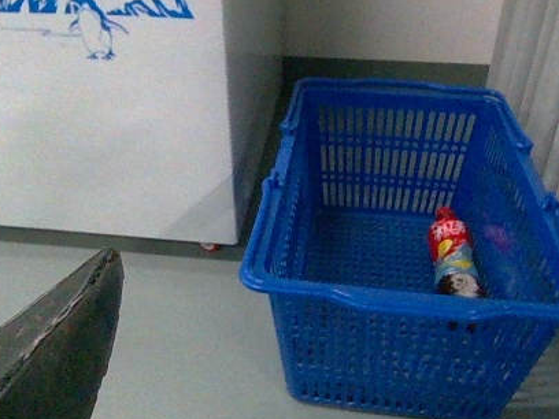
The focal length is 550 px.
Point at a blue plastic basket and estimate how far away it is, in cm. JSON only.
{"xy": [377, 154], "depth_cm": 90.1}
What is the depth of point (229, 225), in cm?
80.3
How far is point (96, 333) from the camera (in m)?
0.088
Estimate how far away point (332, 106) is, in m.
0.859
